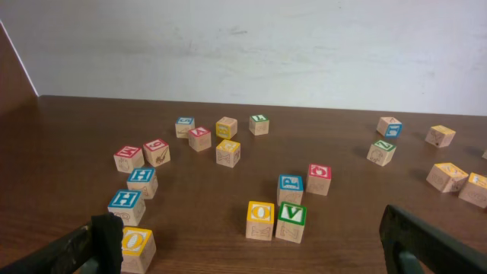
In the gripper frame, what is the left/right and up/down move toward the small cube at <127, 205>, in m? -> left 0.133 m, down 0.121 m
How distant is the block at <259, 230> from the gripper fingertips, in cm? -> 19.6 cm
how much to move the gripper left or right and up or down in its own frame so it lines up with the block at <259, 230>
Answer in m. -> right 0.019 m, down 0.144 m
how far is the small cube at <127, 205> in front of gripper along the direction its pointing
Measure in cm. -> 14.8 cm
